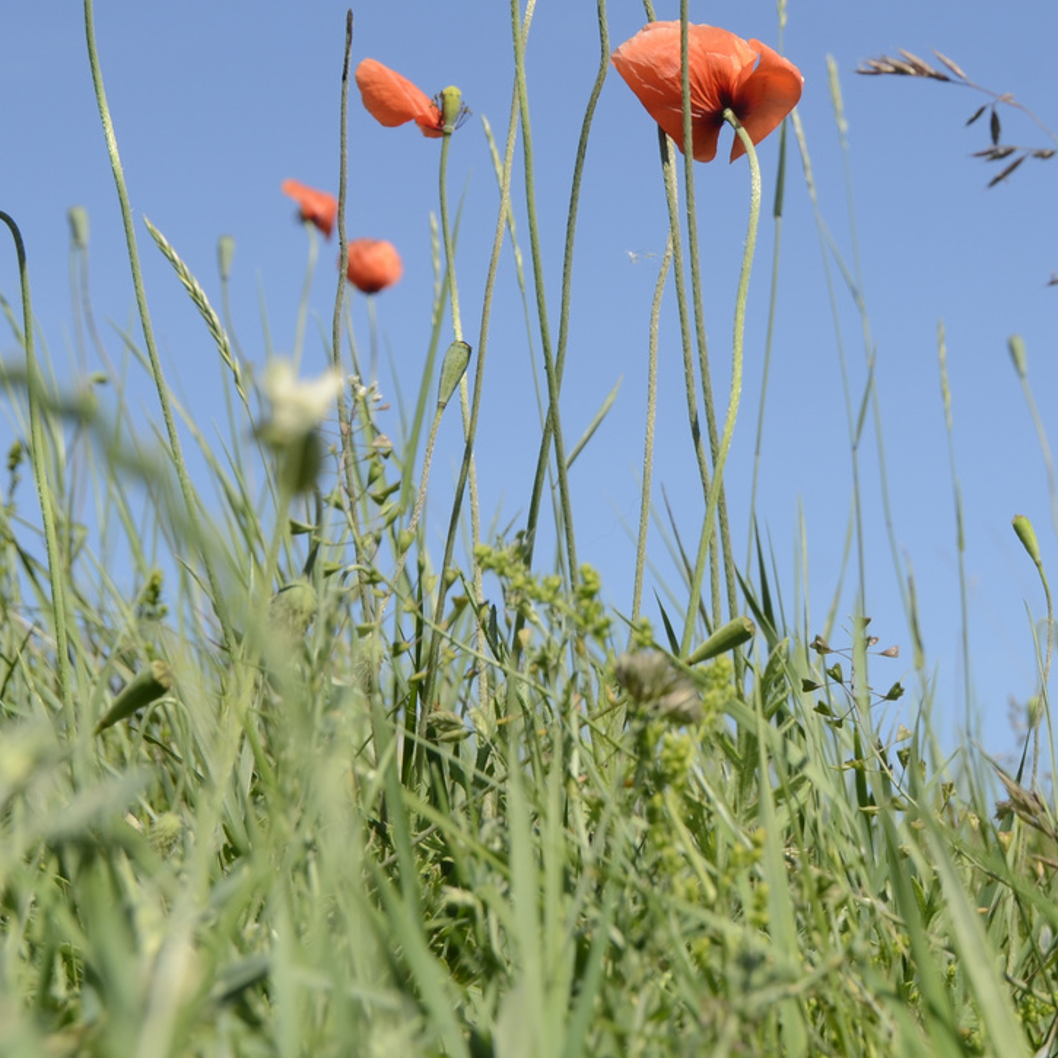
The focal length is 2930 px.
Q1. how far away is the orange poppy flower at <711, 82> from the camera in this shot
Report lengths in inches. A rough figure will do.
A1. 39 in

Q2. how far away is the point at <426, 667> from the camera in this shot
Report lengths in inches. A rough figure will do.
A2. 36 in

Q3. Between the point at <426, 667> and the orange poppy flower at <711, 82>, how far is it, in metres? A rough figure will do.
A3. 0.22 m

